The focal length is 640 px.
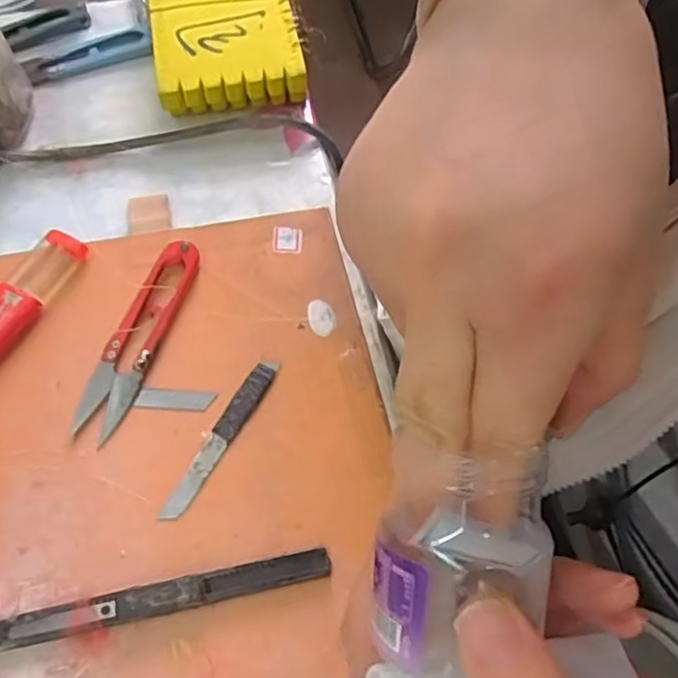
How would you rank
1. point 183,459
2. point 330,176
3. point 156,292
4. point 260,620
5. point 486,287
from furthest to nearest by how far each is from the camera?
point 330,176
point 156,292
point 183,459
point 260,620
point 486,287

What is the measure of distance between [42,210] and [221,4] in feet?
0.518

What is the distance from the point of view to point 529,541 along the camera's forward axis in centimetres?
16.8

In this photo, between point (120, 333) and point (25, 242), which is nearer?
point (120, 333)

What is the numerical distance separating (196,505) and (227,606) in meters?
0.042

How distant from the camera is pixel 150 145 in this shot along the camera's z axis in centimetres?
34.9

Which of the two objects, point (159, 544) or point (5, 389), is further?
point (5, 389)

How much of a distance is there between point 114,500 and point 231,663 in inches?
3.12

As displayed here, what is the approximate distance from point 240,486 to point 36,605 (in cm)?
8.6

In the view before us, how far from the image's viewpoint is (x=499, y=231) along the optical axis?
0.448 feet

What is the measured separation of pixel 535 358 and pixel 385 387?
154mm

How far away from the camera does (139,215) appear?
32.8 centimetres

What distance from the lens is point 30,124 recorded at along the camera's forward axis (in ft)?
1.174

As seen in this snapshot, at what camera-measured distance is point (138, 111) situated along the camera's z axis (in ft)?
1.189

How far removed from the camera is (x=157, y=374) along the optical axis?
285 millimetres

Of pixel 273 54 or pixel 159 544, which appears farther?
pixel 273 54

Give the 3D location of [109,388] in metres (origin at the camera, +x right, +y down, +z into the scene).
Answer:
(-0.101, 0.022, 0.280)

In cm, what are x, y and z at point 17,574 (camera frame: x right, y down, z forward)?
(-12.4, 9.1, 24.5)

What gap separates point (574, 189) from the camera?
0.139m

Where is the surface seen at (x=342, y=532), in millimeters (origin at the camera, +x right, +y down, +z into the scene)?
(1, 78, 257)

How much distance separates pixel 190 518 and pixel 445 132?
18.2 centimetres

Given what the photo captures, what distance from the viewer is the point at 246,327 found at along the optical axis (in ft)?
0.988

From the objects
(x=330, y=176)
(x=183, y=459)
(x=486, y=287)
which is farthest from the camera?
(x=330, y=176)
